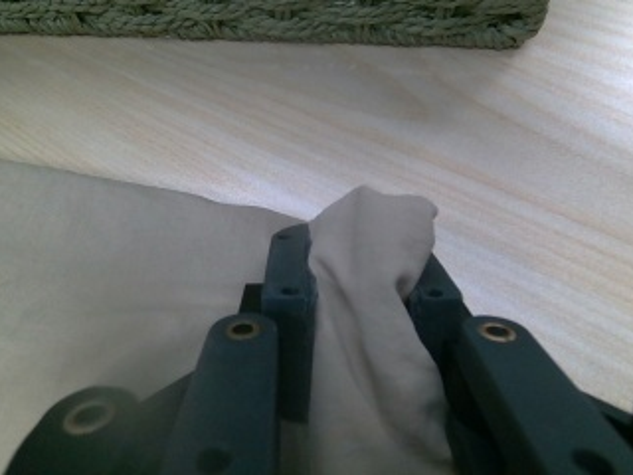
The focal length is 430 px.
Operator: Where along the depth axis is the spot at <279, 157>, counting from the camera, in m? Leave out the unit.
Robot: 0.138
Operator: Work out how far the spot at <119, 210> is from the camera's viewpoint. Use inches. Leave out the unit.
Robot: 4.4
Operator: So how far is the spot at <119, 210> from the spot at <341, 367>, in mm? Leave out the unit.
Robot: 73
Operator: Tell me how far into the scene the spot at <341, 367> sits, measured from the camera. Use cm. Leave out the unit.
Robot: 7.9
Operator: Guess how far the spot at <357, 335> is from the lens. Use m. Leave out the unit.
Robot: 0.081
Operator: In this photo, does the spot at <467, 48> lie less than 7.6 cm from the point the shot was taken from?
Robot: No
